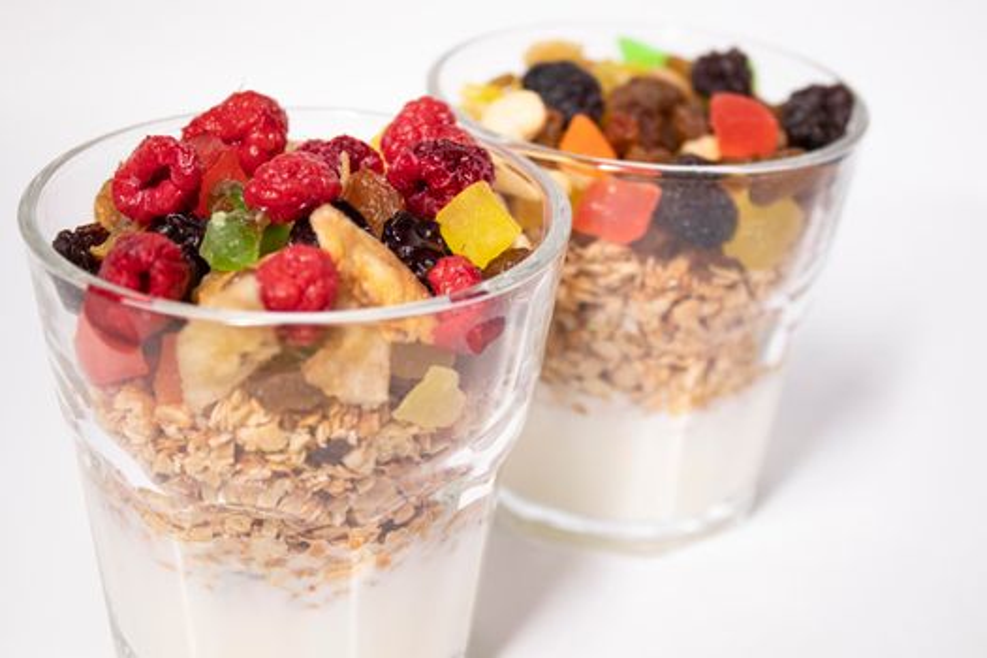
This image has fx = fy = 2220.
Behind the white dried fruit piece near x=222, y=344, at a greater camera distance, sits the candied fruit piece near x=617, y=209, by 9 centimetres.
Behind the yellow candied fruit piece near x=478, y=224, at a greater camera distance, sits the spot at pixel x=858, y=121, by 9 centimetres.
Between the clear drinking glass near x=662, y=313 and the red raspberry near x=141, y=277, the one closer to the camera is the red raspberry.
From the viewpoint of this photo, the spot at pixel x=358, y=250 is 34 centimetres away.
From where the picture was taken, the glass tumbler rim near x=269, y=316 is about 33 centimetres away.
When the spot at pixel x=886, y=422 and the spot at pixel x=109, y=551 are compared by camera distance, the farther is the spot at pixel x=886, y=422.
The yellow candied fruit piece near x=478, y=224 and the candied fruit piece near x=617, y=209 are 5 centimetres apart.
